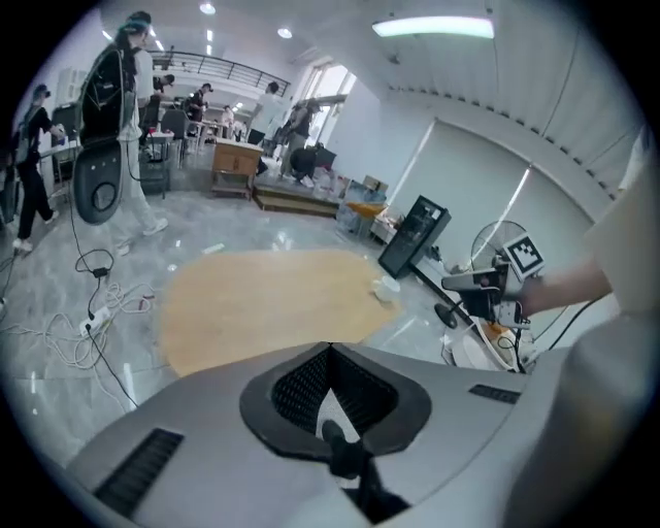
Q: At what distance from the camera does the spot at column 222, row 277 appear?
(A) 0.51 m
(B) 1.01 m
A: (A)
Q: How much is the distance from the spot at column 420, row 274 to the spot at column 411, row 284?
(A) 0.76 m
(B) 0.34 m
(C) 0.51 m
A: (C)
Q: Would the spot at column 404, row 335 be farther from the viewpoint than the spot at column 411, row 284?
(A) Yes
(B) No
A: (B)
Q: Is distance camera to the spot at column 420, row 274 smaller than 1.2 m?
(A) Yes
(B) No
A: (B)
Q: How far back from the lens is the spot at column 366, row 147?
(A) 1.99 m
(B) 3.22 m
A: (B)
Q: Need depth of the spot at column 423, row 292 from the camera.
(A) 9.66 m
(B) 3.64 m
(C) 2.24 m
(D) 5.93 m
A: (C)
